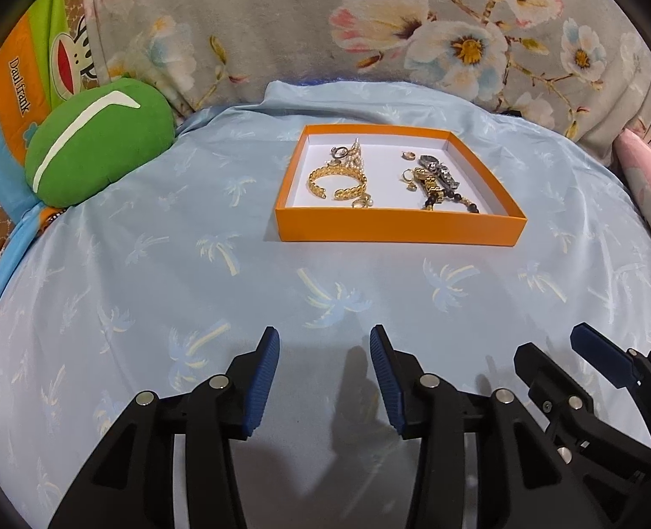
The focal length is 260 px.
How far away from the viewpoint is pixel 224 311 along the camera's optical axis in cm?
15.7

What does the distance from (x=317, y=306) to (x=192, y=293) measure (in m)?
0.090

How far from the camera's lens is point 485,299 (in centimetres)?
15.5

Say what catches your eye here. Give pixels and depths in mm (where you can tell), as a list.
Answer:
- shallow orange box [402, 230]: 186 mm
- gold chain-link cuff bracelet [338, 182]
- green cushion [99, 141]
- pearl strand [356, 152]

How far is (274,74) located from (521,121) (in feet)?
1.710

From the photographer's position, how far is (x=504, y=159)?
29.0cm

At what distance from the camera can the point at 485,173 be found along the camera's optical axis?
0.761ft

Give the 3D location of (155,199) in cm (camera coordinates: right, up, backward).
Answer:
(-21.0, 8.1, -26.6)

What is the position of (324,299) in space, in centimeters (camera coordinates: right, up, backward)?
(-0.1, -2.2, -16.3)

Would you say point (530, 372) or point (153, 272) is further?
point (153, 272)

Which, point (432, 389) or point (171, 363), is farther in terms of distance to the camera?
point (171, 363)

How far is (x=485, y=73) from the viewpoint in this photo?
343mm

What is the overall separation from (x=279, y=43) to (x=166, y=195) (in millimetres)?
351

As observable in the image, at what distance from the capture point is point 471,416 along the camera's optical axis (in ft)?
0.200

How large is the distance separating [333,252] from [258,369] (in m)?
0.119

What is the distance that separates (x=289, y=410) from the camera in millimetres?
115

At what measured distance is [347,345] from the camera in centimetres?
13.9

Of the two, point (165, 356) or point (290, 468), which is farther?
point (165, 356)
